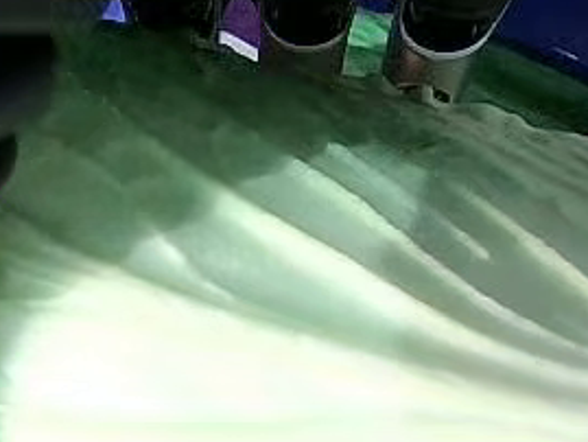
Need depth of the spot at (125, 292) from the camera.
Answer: Roughly 7.6 centimeters
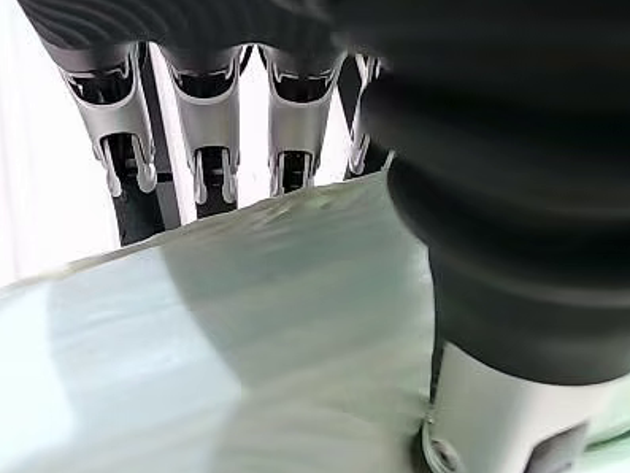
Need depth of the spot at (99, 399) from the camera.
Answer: Roughly 9.0 centimeters
